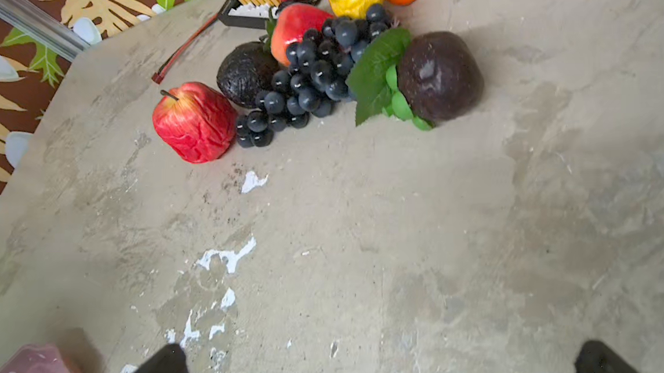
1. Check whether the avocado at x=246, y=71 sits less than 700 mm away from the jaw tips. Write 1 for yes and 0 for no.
1
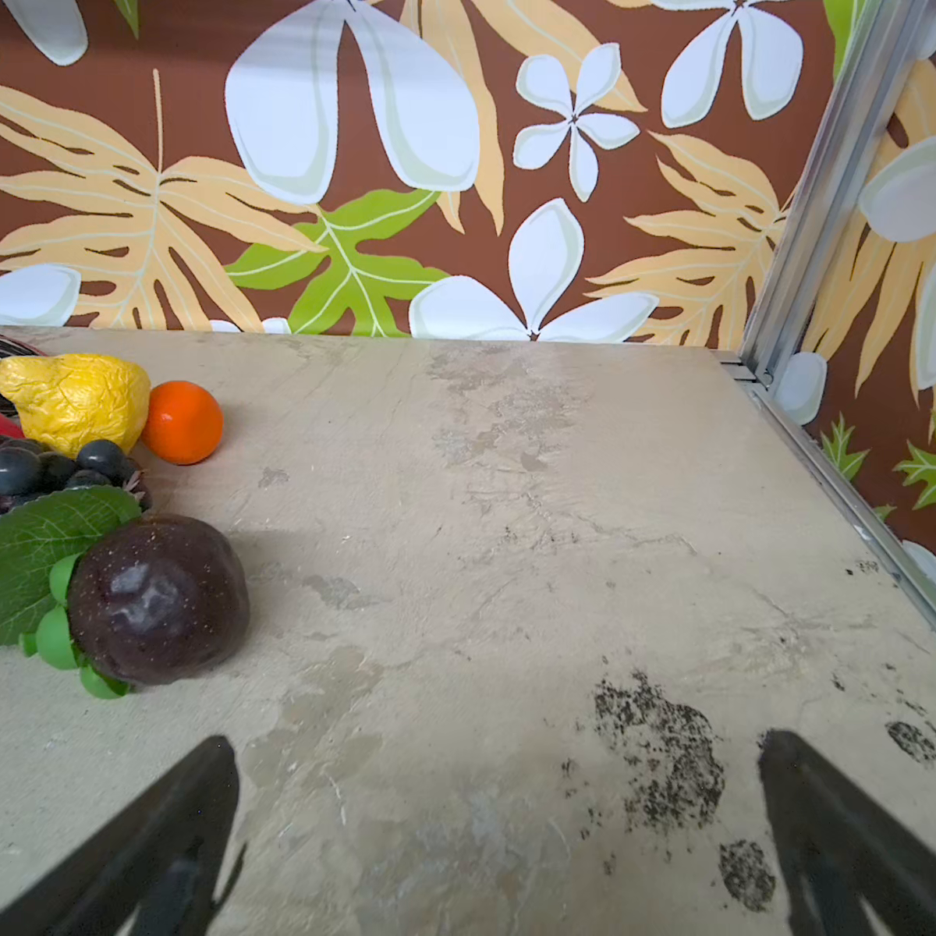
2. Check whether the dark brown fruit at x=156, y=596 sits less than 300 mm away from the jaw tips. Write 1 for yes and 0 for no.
1
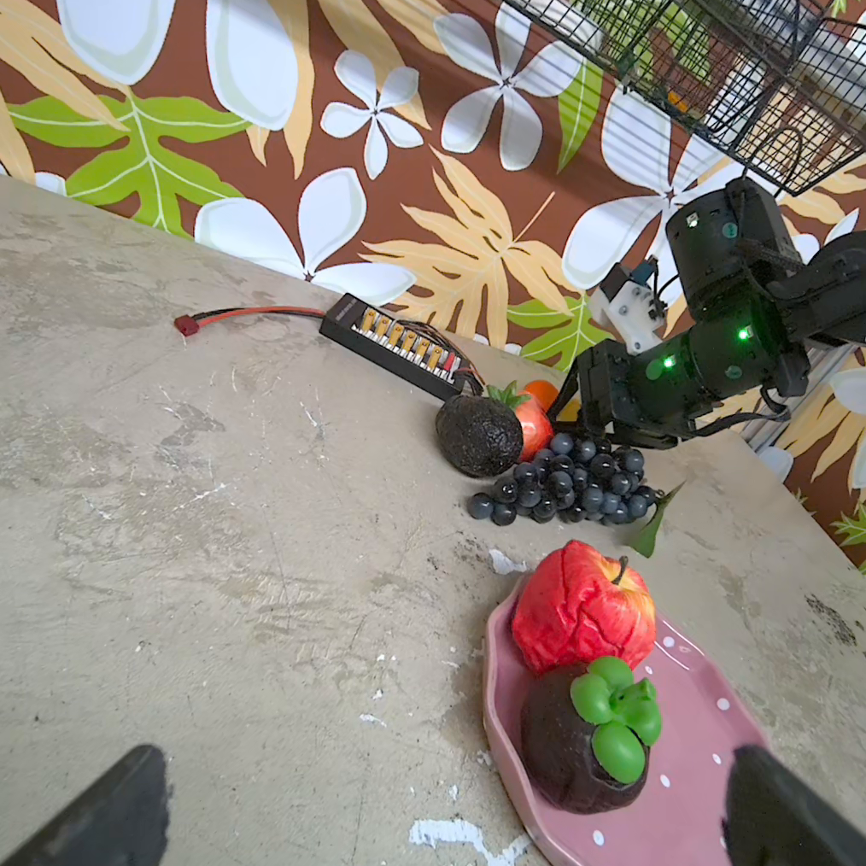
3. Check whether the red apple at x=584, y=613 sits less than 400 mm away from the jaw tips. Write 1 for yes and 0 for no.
1
